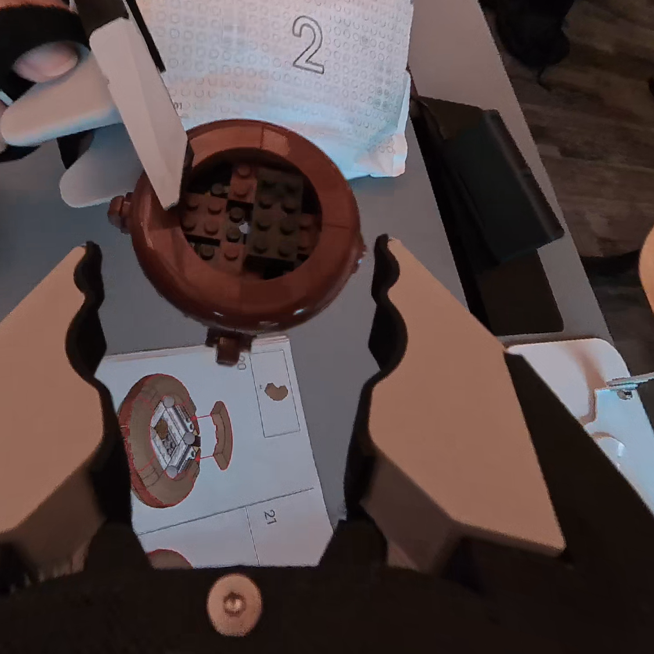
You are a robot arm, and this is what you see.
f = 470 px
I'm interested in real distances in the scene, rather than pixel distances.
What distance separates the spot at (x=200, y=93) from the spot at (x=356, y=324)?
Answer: 7.9 inches.
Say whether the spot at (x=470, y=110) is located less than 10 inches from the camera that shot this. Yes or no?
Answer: No.
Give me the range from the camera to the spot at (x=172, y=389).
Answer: 11.0 inches.
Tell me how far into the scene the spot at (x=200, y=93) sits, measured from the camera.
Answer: 11.5 inches.
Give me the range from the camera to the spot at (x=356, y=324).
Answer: 14.5 inches.
